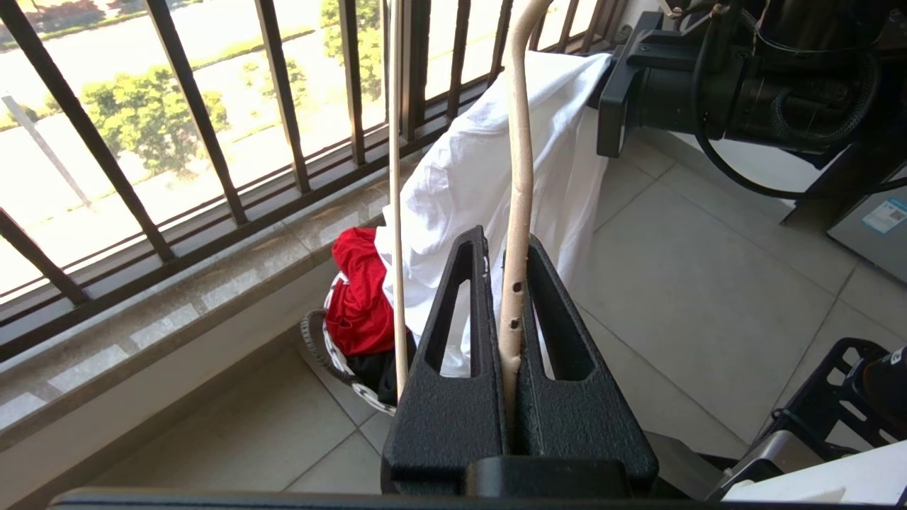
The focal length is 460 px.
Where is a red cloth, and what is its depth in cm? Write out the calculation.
Location: (360, 312)
Opposite edges: (351, 229), (362, 354)
Size in the image = sqrt((362 - 351)^2 + (354 - 229)^2) = 125 px
Physical size ≈ 20.3 cm
Distance = focal length * physical size / size in the image = 460 * 20.3 / 125 = 74.7 cm
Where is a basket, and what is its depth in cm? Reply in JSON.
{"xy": [370, 397], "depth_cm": 64.8}
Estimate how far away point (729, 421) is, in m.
1.035
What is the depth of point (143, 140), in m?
0.610
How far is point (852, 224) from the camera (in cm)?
131.6
